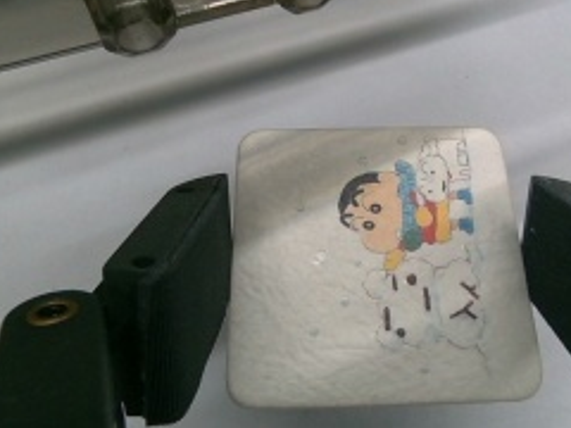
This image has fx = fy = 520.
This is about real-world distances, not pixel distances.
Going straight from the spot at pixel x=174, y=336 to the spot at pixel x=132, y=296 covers 0.9 centimetres.
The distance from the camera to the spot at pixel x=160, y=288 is 7.2 centimetres.
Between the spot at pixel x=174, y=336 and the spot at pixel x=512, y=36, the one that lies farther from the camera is the spot at pixel x=512, y=36.
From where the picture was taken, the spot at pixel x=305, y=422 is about 12.6 centimetres away.
